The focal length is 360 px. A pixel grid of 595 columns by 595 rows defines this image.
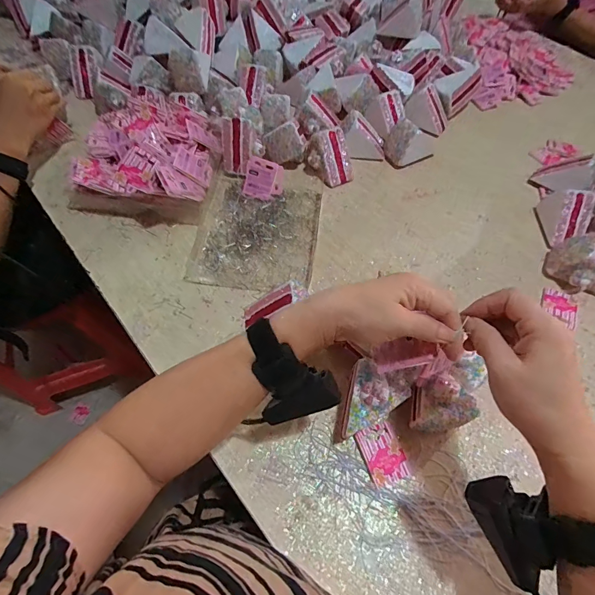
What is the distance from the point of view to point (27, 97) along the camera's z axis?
0.517m

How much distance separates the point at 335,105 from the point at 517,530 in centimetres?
66.5

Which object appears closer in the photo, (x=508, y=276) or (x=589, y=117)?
(x=508, y=276)

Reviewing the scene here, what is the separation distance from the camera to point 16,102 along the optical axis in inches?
20.22

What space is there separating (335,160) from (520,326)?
421 mm

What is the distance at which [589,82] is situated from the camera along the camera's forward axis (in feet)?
2.597

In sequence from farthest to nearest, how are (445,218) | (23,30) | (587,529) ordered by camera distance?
(23,30)
(445,218)
(587,529)

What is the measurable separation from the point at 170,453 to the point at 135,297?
0.909ft

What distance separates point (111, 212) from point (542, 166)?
2.400 feet

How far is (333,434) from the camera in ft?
1.354

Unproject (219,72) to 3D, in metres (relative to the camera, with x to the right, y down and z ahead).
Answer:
(-0.149, -0.431, 0.689)

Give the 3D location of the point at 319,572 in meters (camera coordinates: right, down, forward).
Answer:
(0.022, 0.269, 0.352)

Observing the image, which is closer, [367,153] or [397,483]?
[397,483]

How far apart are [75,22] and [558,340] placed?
990 mm

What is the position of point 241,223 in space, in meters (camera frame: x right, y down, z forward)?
(-0.087, -0.114, 0.553)

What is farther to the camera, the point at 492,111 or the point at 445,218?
the point at 492,111

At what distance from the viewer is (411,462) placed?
401 millimetres

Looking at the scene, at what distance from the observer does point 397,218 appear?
58.1cm

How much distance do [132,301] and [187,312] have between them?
7.8cm

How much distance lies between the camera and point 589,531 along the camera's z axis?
0.228 meters

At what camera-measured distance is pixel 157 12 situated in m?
0.667

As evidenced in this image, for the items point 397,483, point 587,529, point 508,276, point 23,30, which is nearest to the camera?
point 587,529

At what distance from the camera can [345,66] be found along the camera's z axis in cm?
70.5
